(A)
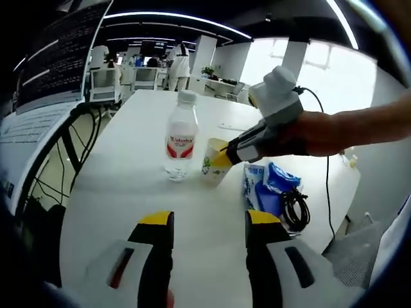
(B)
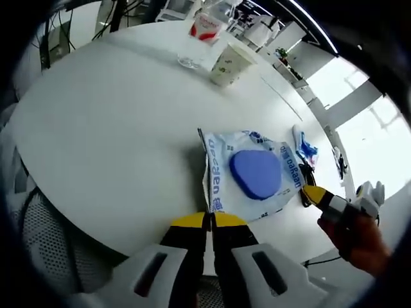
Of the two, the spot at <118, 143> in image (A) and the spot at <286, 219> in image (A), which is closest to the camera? The spot at <286, 219> in image (A)
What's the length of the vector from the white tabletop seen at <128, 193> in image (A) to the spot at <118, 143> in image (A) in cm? 18 cm
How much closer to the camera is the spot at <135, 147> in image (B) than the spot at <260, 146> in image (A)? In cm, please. 6 cm
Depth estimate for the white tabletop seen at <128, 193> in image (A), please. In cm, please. 21 cm
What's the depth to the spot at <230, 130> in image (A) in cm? 57 cm
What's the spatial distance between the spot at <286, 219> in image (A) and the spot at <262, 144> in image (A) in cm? 19 cm
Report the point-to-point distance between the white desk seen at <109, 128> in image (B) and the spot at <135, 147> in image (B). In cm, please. 4 cm
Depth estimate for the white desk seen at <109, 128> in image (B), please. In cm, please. 11 cm
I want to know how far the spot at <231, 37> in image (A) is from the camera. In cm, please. 388 cm
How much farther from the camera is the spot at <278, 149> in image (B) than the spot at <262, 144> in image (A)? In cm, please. 5 cm
